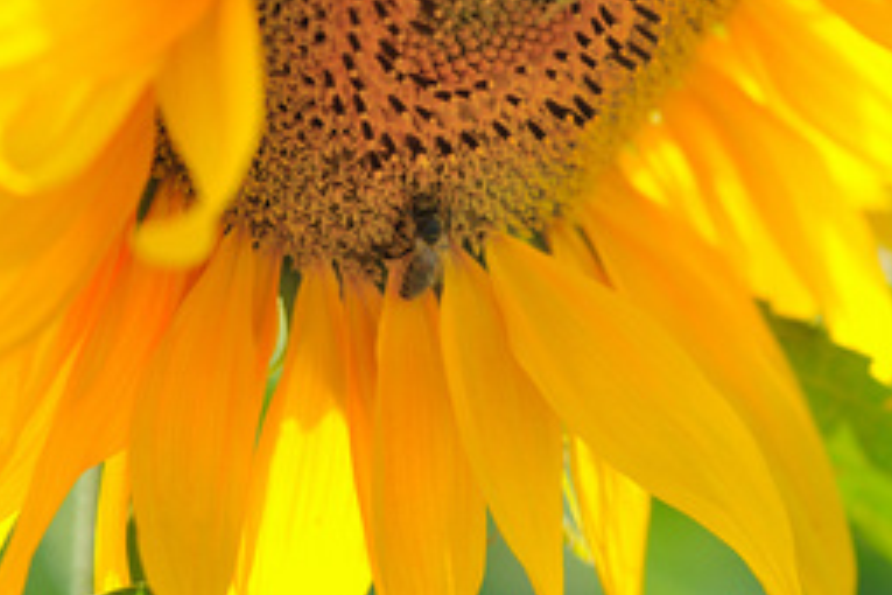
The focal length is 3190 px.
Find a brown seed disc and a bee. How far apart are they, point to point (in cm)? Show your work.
Brown seed disc: pixel (484, 15), depth ≈ 43.2 cm
Bee: pixel (425, 250), depth ≈ 45.0 cm
Offset in the image plane ≈ 3.4 cm
Depth offset = 45.0 − 43.2 = 1.8 cm
Distance = √(offset in the image plane² + depth offset²) = √(3.4² + 1.8²) = 3.8 cm
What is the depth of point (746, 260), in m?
0.484
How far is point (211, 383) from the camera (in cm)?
42.3
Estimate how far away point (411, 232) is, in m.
0.451
